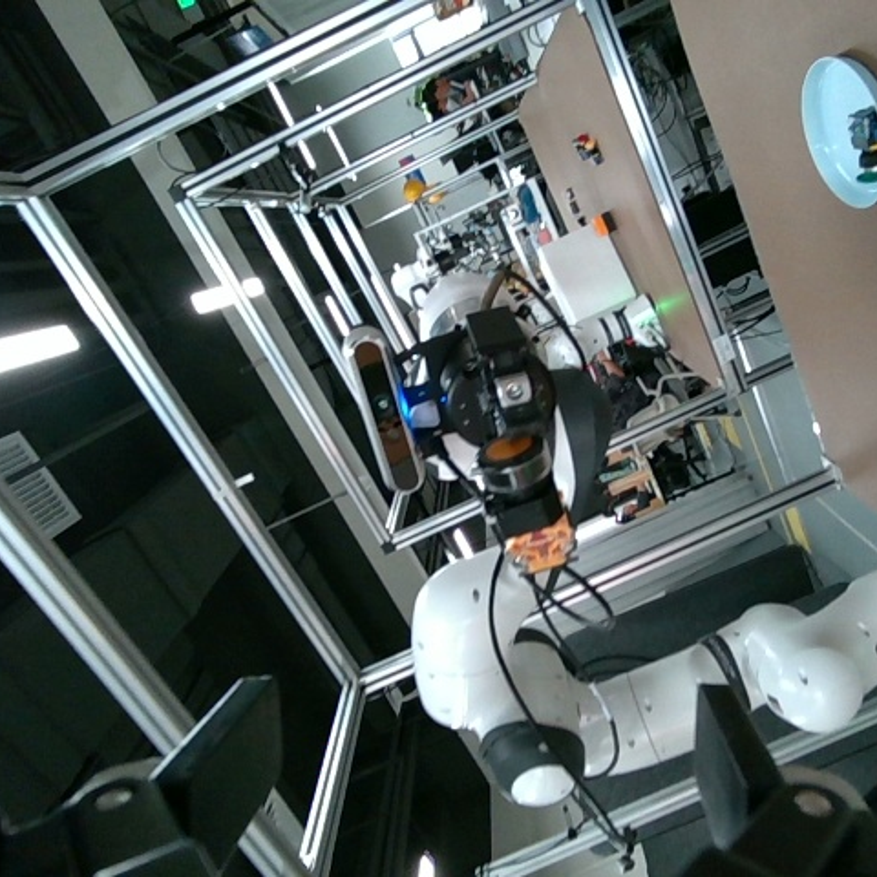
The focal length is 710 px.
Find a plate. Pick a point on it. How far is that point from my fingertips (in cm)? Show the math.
Where the fingertips would meet: at (493, 698), depth ~ 16.4 cm
Plate: at (846, 99), depth ~ 84.3 cm
Forward = object depth - fingertip depth = 84.3 - 16.4 = 67.9 cm
Right of the fingertips ~ 38.0 cm
Down from the fingertips ~ -47.1 cm
Distance = sqrt(forward**2 + right**2 + down**2) = sqrt(67.9**2 + 38.0**2 + (-47.1)**2) = 91.0 cm
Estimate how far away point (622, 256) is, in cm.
282.9
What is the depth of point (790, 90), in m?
0.974
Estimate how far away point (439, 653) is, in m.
0.717
